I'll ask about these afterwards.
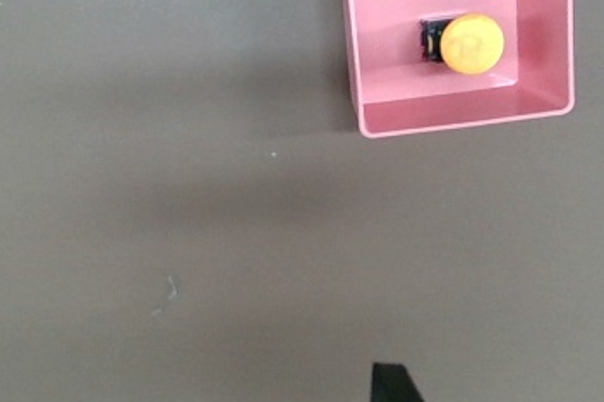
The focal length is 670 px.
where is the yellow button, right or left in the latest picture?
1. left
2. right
2. right

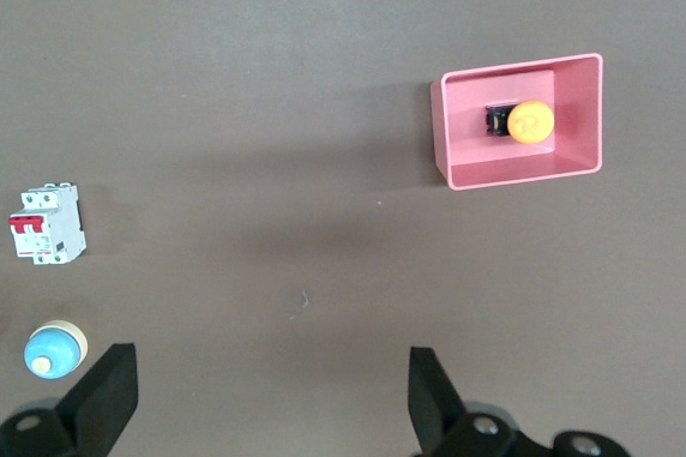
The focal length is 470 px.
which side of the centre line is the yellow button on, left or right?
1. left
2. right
2. right

